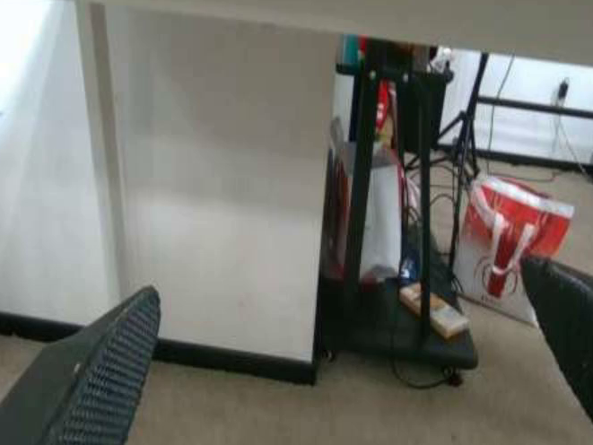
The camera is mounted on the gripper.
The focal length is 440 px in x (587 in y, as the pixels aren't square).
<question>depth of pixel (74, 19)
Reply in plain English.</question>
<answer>From where the picture was taken, pixel (74, 19) is about 0.865 m away.</answer>
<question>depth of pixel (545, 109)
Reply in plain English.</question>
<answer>From where the picture was taken, pixel (545, 109) is about 2.630 m away.</answer>
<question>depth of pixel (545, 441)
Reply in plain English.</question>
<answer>From where the picture was taken, pixel (545, 441) is about 0.976 m away.</answer>
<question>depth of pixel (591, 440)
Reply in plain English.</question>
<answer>From where the picture was taken, pixel (591, 440) is about 0.993 m away.</answer>
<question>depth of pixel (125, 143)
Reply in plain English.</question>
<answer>From where the picture was taken, pixel (125, 143) is about 0.923 m away.</answer>
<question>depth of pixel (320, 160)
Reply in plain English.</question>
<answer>From where the picture was taken, pixel (320, 160) is about 0.898 m away.</answer>
